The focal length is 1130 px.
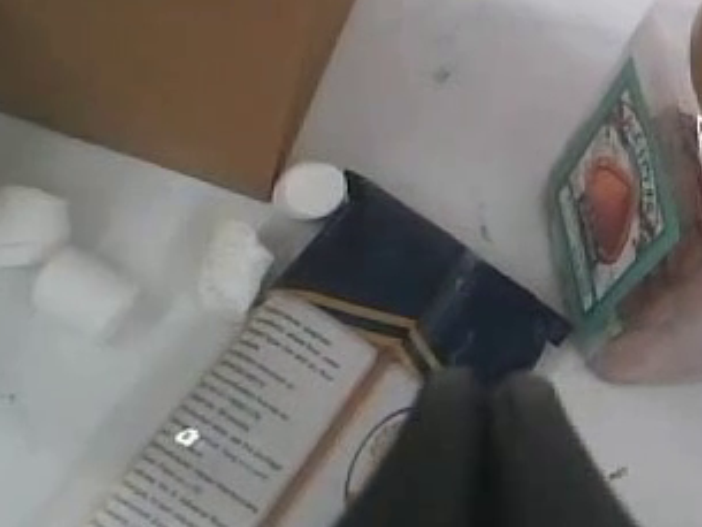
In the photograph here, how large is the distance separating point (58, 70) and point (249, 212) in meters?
0.086

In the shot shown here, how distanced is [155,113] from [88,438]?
0.107 metres

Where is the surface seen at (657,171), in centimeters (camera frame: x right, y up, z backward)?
(9.1, 2.7, -33.2)

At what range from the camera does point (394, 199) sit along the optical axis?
41.3cm

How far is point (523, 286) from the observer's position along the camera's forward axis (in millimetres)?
425

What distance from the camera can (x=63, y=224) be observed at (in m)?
0.411

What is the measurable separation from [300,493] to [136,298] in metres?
0.094

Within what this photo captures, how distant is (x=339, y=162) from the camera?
0.439 meters

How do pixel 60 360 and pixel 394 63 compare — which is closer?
pixel 60 360

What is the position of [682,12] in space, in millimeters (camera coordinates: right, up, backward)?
(97, 74, -322)

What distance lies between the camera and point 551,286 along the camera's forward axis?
0.427 metres

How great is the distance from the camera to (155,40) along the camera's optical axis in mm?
340

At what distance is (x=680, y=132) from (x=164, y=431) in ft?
0.620

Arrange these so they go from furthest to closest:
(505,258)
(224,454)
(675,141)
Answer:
(505,258), (224,454), (675,141)

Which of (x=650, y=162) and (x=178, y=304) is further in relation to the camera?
(x=178, y=304)

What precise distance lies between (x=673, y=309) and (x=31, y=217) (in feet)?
0.715

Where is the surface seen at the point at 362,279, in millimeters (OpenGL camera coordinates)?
(4, -5, -392)

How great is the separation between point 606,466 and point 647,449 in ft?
0.057

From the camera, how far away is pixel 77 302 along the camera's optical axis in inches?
15.60

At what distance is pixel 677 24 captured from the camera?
0.320m

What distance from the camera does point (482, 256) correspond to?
0.429 meters

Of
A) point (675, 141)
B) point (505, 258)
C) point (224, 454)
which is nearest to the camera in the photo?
point (675, 141)
